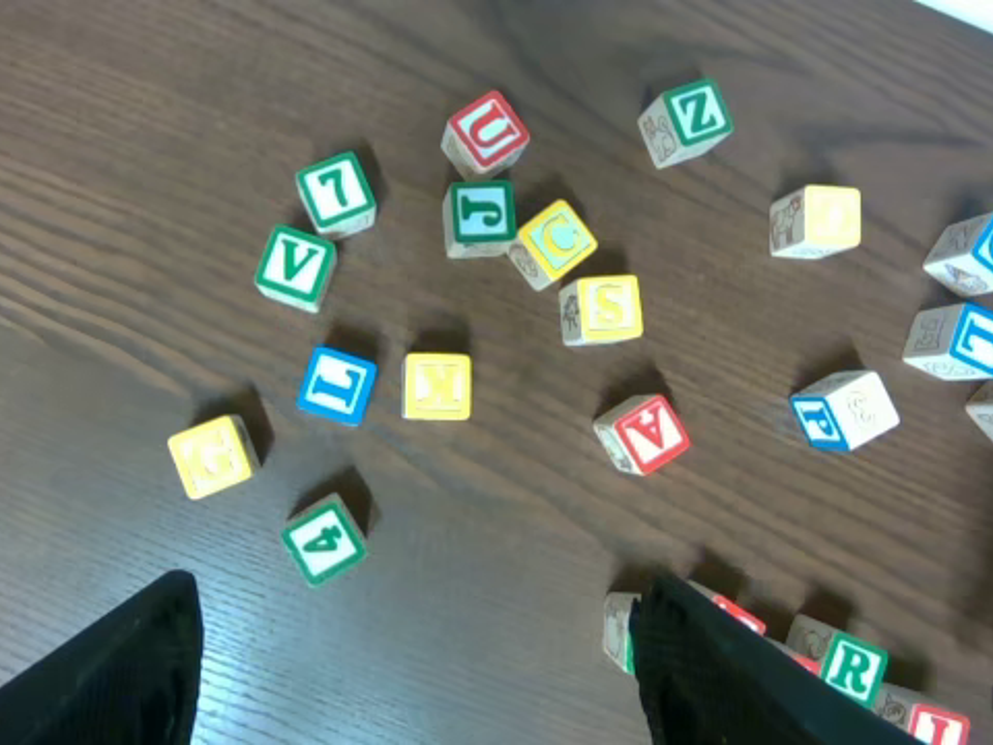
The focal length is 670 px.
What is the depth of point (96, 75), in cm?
33.8
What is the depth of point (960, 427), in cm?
36.4
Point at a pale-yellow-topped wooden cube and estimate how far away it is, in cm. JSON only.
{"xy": [818, 214], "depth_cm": 33.3}
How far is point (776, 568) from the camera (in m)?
0.351
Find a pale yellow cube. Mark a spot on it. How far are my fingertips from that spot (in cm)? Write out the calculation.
Where the fingertips would meet: at (405, 610), depth ~ 9.5 cm
Pale yellow cube: at (598, 301), depth ~ 32.1 cm
Ahead = object depth - fingertip depth = 32.1 - 9.5 = 22.6 cm
Right of the fingertips ~ 9.0 cm
Down from the fingertips ~ -6.8 cm
Distance = sqrt(ahead**2 + right**2 + down**2) = sqrt(22.6**2 + 9.0**2 + (-6.8)**2) = 25.3 cm
